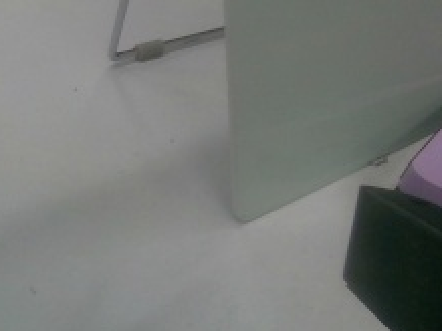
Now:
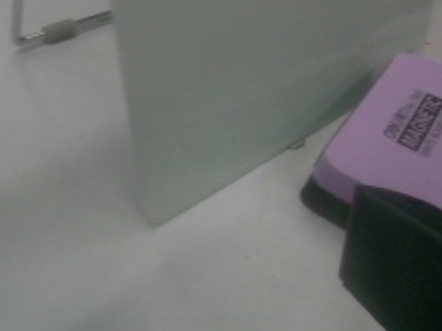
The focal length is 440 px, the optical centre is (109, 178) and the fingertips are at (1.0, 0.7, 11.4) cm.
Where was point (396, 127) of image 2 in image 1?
out of view
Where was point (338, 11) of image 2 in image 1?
[426, 35]
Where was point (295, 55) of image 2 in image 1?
[383, 74]
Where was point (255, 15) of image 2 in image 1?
[349, 33]
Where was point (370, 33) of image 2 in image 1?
out of view
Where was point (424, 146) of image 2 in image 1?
out of view
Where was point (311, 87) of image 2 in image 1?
[397, 106]
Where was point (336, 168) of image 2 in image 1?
[424, 179]
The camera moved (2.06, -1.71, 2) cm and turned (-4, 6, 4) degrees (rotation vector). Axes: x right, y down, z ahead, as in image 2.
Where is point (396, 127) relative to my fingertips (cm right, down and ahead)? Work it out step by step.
In image 1: out of view, so can't triangulate
Depth by eye ~ 18.7 cm
Right of the camera = (x - centre x) * depth / focal length = (396 - 109) * 18.7 / 440 = 12.2 cm
Down from the camera = (y - centre y) * depth / focal length = (127 - 178) * 18.7 / 440 = -2.2 cm
From the fingertips = (right, down, depth) - fingertips = (12.2, -2.2, 18.7) - (1.0, 0.7, 11.4) = (11.2, -2.9, 7.3) cm
Between the fingers? no
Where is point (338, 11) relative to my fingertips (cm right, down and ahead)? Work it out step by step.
In image 1: (426, 35)
Lens distortion: small
With the camera's turn undone = (426, 35) rotated by (4, -6, -4) degrees = (357, -9)
Parallax in y = -9 - 11 = -20 px
Pixels from centre = -9 - 178 = -187 px
Depth = (focal length * move down - pixels from centre * move ahead) / parallax = (440 * (-1.71) - (-187) * 2) / (-20) = (-752.4 - (-374)) / (-20) = -378.4 / (-20) = 18.9 cm
Right of the camera = (x - centre x) * depth / focal length = (338 - 109) * 18.9 / 440 = 9.8 cm
Down from the camera = (y - centre y) * depth / focal length = (11 - 178) * 18.9 / 440 = -7.2 cm
From the fingertips = (right, down, depth) - fingertips = (9.8, -7.2, 18.9) - (1.0, 0.7, 11.4) = (8.8, -7.9, 7.5) cm
Between the fingers? no
